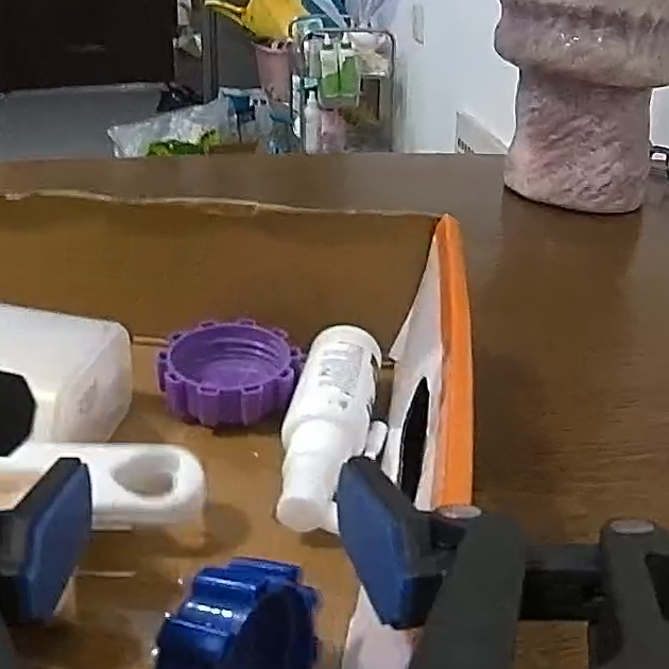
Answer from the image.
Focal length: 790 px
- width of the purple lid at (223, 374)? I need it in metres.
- I'd say 0.051 metres.
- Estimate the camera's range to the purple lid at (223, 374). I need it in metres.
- Its depth is about 0.288 metres.
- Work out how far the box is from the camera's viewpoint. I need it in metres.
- Roughly 0.326 metres.
